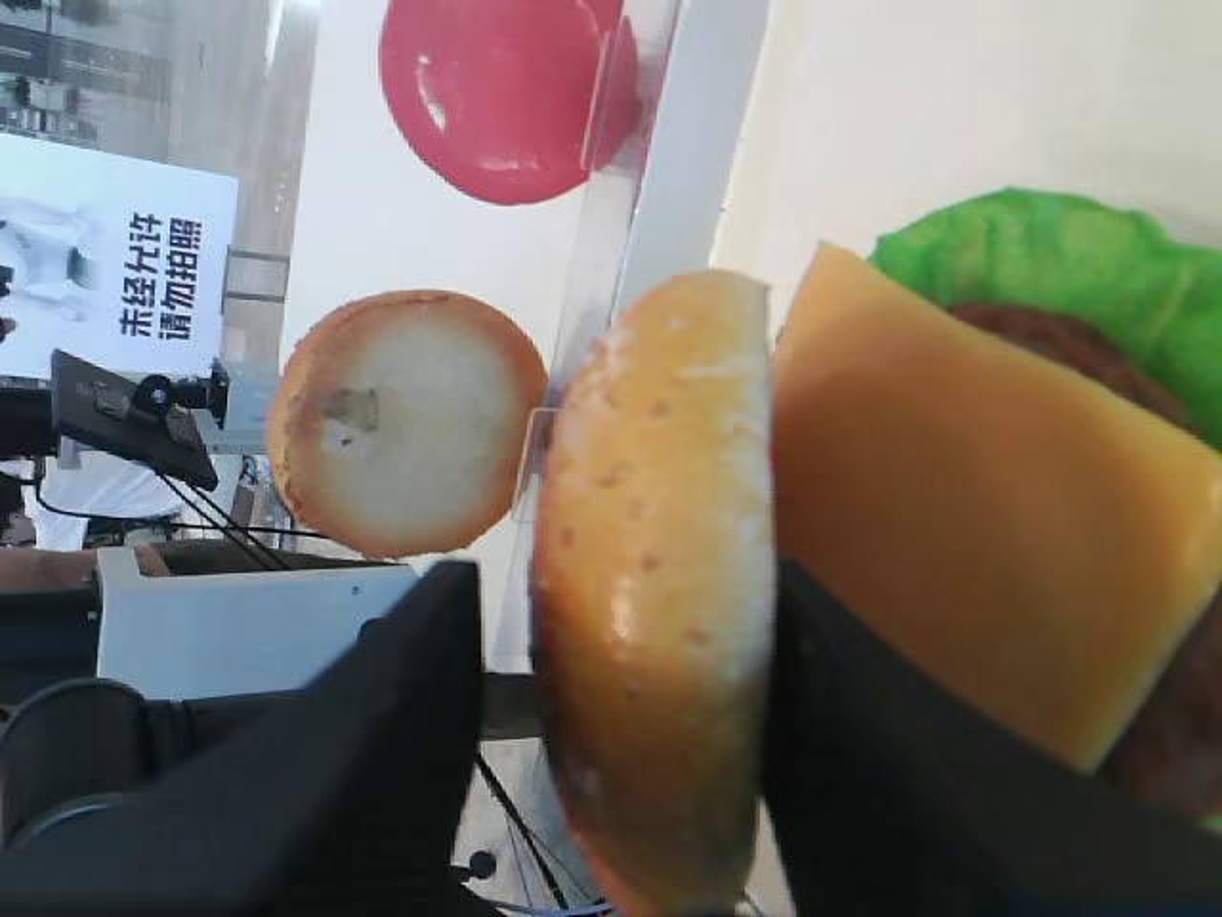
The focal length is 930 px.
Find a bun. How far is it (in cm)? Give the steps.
Location: (409, 396)
Opposite edges: (362, 552), (442, 292)
Apparent size = √((442 − 362)² + (552 − 292)²) = 272 px
Real size ≈ 9.2 cm
Distance from the camera = focal length × real size / apparent size = 930 × 9.2 / 272 = 31.5 cm
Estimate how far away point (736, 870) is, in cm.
10.4
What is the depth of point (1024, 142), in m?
0.19
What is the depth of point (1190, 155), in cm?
16.4
